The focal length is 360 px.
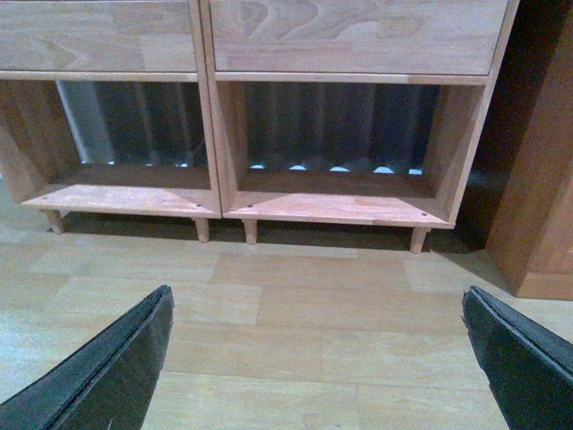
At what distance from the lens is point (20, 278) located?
0.92 metres

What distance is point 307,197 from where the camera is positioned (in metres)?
1.02

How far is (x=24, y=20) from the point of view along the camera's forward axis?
702 millimetres

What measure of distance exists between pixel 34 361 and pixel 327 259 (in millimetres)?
689

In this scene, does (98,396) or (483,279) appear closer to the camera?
(98,396)

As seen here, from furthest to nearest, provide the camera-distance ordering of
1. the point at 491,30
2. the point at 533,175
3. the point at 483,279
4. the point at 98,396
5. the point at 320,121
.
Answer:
the point at 320,121
the point at 483,279
the point at 533,175
the point at 491,30
the point at 98,396

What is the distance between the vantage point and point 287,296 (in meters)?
0.85

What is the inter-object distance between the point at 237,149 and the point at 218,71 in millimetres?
265

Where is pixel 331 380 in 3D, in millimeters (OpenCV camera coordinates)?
(85, 305, 671)

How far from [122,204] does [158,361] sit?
992mm

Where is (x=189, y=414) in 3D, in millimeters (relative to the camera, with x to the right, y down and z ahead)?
(-169, 339, 615)

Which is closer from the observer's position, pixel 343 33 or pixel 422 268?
pixel 343 33

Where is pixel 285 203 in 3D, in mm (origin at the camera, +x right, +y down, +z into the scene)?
(-4, -43, 991)

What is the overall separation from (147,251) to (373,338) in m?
0.65

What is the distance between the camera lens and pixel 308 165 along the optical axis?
3.741 feet

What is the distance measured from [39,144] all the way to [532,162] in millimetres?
1265

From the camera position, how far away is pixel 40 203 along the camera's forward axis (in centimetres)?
99.5

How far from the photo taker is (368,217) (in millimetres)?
930

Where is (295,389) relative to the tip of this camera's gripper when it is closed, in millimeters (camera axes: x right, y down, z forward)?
(9, 292, 555)

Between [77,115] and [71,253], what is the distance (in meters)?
0.43

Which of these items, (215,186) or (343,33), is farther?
(215,186)

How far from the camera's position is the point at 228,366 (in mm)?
694

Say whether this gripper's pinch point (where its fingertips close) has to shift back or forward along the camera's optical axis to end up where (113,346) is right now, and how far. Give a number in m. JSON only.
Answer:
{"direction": "back", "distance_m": 0.026}

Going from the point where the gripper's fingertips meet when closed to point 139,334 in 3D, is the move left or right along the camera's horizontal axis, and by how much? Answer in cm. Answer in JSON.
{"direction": "left", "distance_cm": 4.1}

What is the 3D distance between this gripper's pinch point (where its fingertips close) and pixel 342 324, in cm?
72.3

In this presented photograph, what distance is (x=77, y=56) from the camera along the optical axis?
28.72 inches

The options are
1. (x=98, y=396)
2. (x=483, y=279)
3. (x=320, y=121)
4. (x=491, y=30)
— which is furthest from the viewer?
(x=320, y=121)
